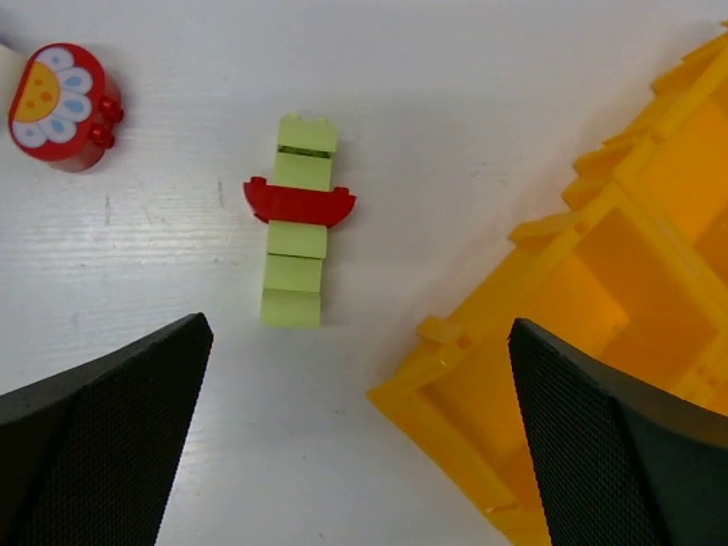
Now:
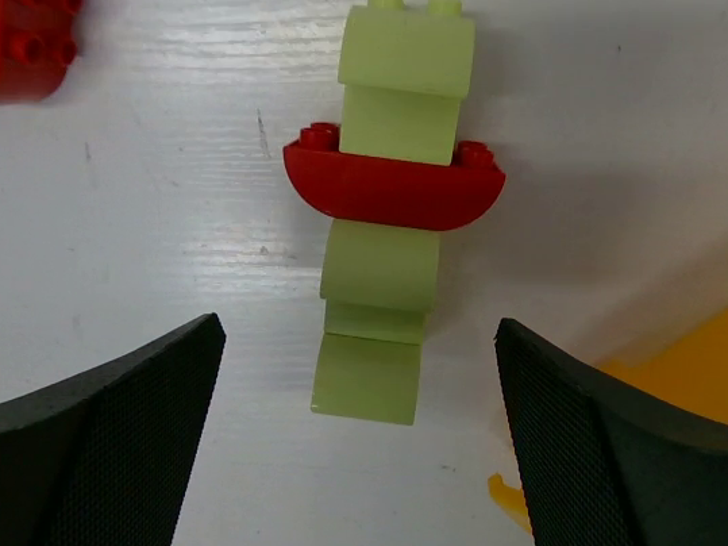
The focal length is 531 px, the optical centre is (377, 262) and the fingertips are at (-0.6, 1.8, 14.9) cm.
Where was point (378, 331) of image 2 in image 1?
[296, 285]
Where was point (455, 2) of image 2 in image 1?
[326, 119]
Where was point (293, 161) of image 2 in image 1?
[249, 190]
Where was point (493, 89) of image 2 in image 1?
[345, 169]
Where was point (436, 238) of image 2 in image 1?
[325, 229]
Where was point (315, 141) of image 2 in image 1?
[259, 182]
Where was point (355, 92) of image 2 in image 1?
[282, 156]
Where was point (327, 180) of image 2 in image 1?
[267, 199]
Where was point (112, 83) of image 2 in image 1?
[129, 162]
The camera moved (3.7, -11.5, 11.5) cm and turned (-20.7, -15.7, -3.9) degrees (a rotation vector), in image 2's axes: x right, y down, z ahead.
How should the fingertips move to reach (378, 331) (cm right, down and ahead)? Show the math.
Match in image 1: (296, 285)
Lens distortion: small
Corrected for the turn = (296, 285) rotated by (20.7, 15.7, 3.9) degrees = (449, 86)
Disparity in y = 86 - 331 = -245 px
Pixels from centre = 86 - 262 = -176 px
Depth = (focal length * move down - pixels from centre * move ahead) / disparity = (531 * (-11.5) - (-176) * 11.5) / (-245) = (-6106.5 - (-2024)) / (-245) = -4082.5 / (-245) = 16.7 cm
Right of the camera = (x - centre x) * depth / focal length = (378 - 377) * 16.7 / 531 = 0.0 cm
Down from the camera = (y - centre y) * depth / focal length = (331 - 262) * 16.7 / 531 = 2.2 cm
From the fingertips = (right, down, depth) - fingertips = (0.0, 2.2, 16.7) - (-0.6, 1.8, 14.9) = (0.6, 0.4, 1.8) cm
Would closing now pinch that exact spot? maybe
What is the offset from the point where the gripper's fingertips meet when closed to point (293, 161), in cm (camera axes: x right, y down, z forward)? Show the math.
Match in image 1: (249, 190)
Lens distortion: small
Corrected for the turn = (249, 190) rotated by (20.7, 15.7, 3.9) degrees = (405, -26)
Disparity in y = -26 - 161 = -187 px
Pixels from centre = -26 - 262 = -288 px
Depth = (focal length * move down - pixels from centre * move ahead) / disparity = (531 * (-11.5) - (-288) * 11.5) / (-187) = (-6106.5 - (-3312)) / (-187) = -2794.5 / (-187) = 14.9 cm
Right of the camera = (x - centre x) * depth / focal length = (293 - 377) * 14.9 / 531 = -2.4 cm
Down from the camera = (y - centre y) * depth / focal length = (161 - 262) * 14.9 / 531 = -2.8 cm
From the fingertips = (right, down, depth) - fingertips = (-2.4, -2.8, 14.9) - (-0.6, 1.8, 14.9) = (-1.8, -4.6, 0.0) cm
Would closing now pinch that exact spot? no
